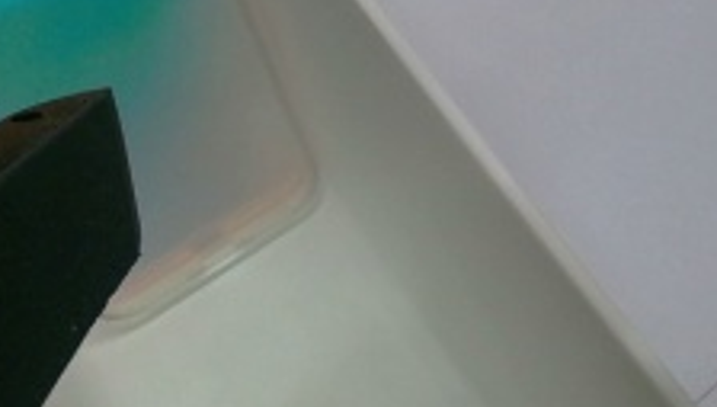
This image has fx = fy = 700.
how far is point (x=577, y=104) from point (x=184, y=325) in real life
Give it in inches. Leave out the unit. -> 5.7
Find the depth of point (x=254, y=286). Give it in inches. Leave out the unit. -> 8.1
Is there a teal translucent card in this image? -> yes
